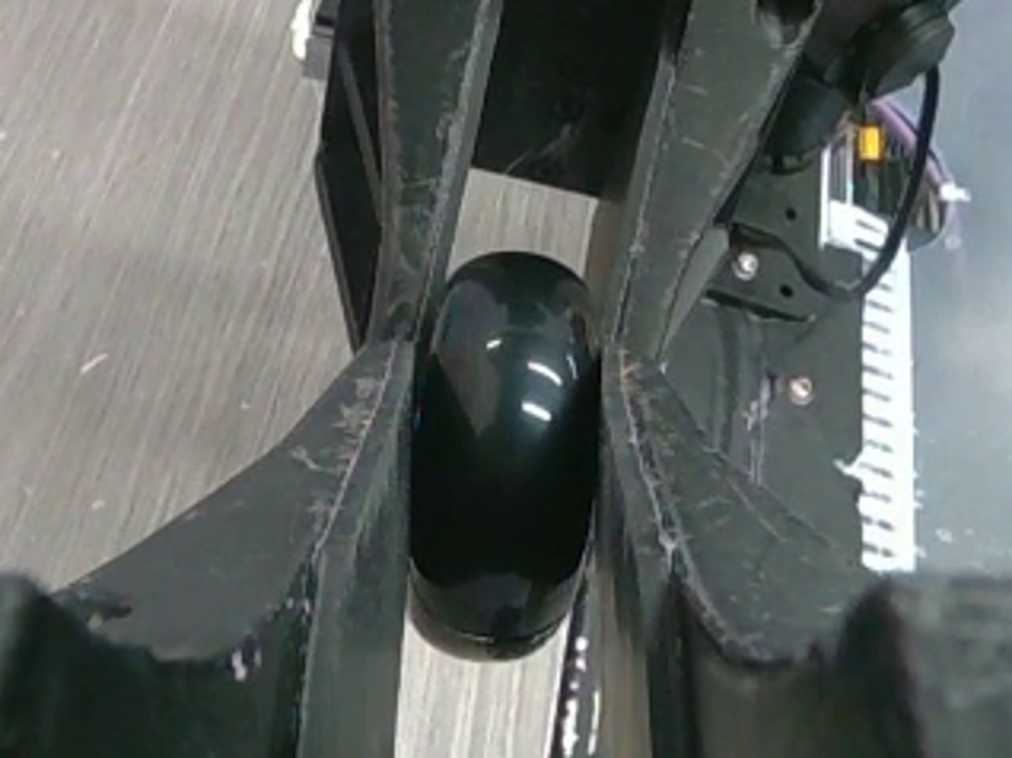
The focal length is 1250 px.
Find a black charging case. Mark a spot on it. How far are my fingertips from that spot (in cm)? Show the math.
Where the fingertips would meet: pixel (491, 373), depth ≈ 14.9 cm
Black charging case: pixel (504, 498), depth ≈ 13.1 cm
Ahead = object depth - fingertip depth = 13.1 - 14.9 = -1.8 cm
Right of the fingertips ≈ 0.2 cm
Down from the fingertips ≈ 1.1 cm
Distance = sqrt(ahead^2 + right^2 + down^2) = sqrt((-1.8)^2 + 0.2^2 + 1.1^2) = 2.1 cm
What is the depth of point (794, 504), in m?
0.465
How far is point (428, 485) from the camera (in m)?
0.134
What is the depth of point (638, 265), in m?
0.166
